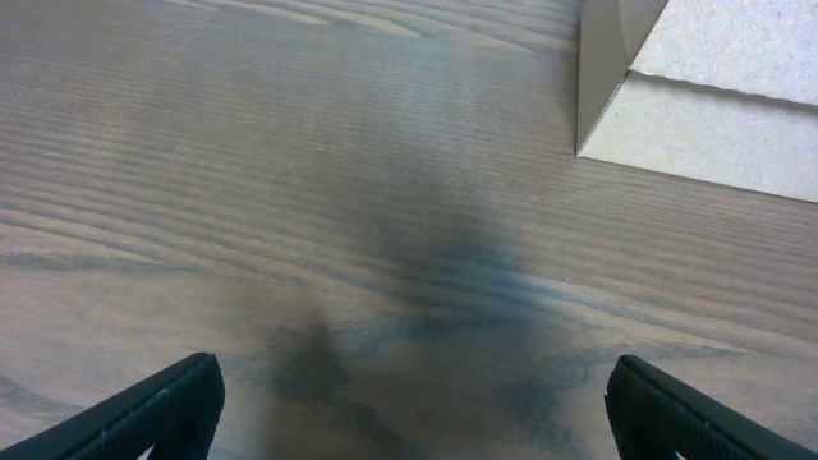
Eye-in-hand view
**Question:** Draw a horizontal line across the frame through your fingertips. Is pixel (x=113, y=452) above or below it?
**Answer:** Pixel (x=113, y=452) appears below the fingertips in the frame.

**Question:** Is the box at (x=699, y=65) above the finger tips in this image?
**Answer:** Yes.

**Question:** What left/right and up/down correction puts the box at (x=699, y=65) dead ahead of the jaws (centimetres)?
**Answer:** The move is 11.8 cm to the right and 5.9 cm up.

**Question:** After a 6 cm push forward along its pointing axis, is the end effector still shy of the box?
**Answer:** Yes.

